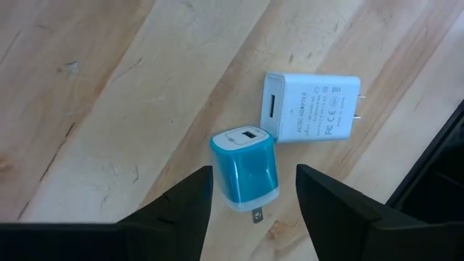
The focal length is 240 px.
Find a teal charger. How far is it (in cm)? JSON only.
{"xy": [243, 168], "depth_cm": 10.9}
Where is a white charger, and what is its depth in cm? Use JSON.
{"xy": [309, 107], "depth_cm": 11.8}
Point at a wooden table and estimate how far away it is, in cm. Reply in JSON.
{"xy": [95, 109], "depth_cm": 10.6}
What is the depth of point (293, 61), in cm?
13.2
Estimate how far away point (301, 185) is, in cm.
9.8
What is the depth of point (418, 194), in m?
0.21
